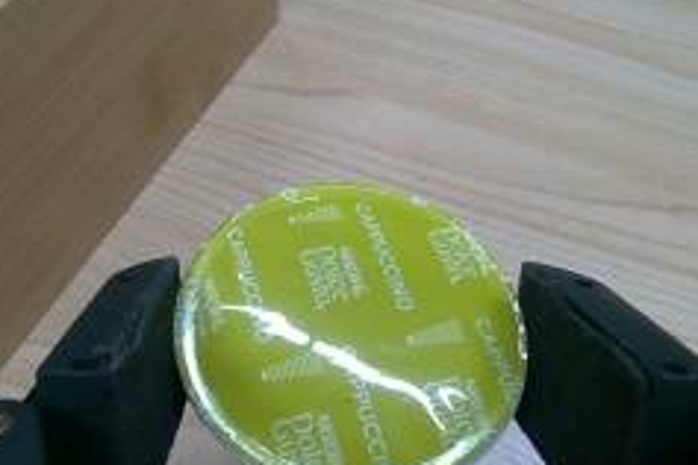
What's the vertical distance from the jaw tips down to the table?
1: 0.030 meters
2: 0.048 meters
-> 2: 0.048 meters
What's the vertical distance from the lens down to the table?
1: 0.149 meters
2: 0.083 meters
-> 1: 0.149 meters
